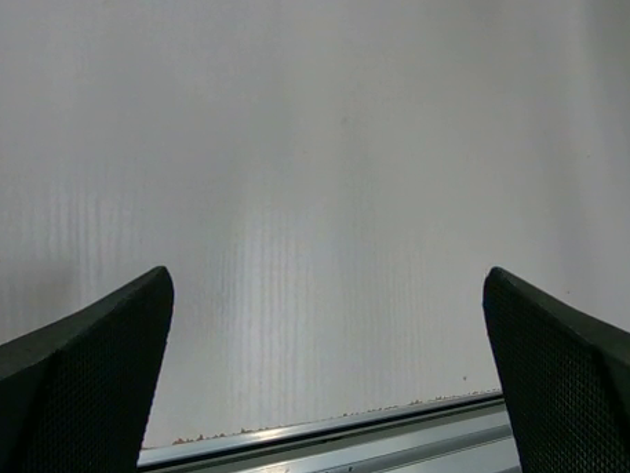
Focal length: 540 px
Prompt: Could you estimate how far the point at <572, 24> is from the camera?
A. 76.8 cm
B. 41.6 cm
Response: B. 41.6 cm

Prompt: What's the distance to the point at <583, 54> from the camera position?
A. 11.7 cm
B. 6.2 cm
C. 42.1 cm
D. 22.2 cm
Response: C. 42.1 cm

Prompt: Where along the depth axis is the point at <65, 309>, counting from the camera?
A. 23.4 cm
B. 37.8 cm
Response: A. 23.4 cm

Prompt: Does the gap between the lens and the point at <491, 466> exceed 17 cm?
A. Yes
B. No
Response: A. Yes

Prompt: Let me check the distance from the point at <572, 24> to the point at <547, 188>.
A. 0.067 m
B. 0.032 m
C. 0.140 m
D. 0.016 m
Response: C. 0.140 m

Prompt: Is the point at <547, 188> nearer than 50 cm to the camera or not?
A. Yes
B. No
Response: A. Yes

